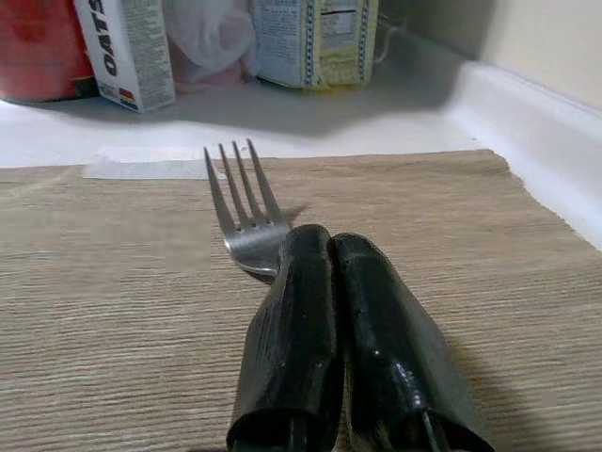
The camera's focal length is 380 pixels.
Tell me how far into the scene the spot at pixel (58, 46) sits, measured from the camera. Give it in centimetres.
25.5 cm

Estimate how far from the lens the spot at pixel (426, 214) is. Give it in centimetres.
15.9 cm

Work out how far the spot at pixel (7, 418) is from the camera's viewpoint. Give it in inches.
3.4 in

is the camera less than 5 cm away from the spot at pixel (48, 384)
nope

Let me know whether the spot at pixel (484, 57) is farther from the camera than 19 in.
nope

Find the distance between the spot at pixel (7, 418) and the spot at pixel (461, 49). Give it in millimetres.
323 mm

